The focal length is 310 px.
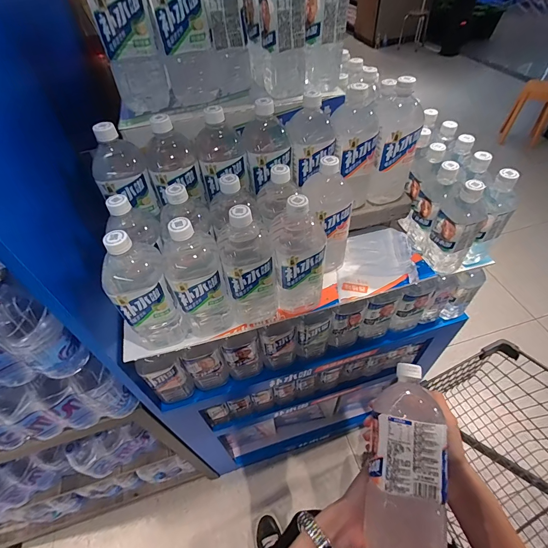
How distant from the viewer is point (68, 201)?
0.482m

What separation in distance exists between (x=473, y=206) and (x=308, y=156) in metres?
0.319

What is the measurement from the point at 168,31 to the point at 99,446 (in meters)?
0.934

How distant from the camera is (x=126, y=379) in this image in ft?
1.848

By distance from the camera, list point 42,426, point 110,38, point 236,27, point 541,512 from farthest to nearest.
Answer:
point 541,512 → point 42,426 → point 236,27 → point 110,38

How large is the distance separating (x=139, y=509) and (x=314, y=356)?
1.062 m

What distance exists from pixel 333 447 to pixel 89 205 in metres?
1.317

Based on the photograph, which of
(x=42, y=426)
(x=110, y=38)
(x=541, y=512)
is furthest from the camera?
(x=541, y=512)

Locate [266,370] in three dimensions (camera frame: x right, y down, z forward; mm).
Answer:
(-17, 230, 747)

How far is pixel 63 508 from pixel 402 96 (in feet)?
5.115

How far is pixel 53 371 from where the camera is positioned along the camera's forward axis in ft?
1.558

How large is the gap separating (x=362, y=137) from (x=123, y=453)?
0.994 metres

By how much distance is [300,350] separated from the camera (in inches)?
28.73

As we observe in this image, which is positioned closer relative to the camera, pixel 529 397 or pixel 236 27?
pixel 236 27

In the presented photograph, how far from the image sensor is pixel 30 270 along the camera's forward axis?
1.127 feet

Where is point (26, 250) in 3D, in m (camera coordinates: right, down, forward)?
(-0.273, -0.026, 0.345)

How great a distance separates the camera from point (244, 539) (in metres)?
1.170

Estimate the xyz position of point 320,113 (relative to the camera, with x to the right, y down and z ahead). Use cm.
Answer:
(7.8, -27.0, 52.5)

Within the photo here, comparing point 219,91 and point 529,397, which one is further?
point 529,397

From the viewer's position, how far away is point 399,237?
690 mm

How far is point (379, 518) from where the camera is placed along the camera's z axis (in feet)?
1.274

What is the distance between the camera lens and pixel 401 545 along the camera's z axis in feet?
1.197

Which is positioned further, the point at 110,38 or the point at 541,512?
the point at 541,512
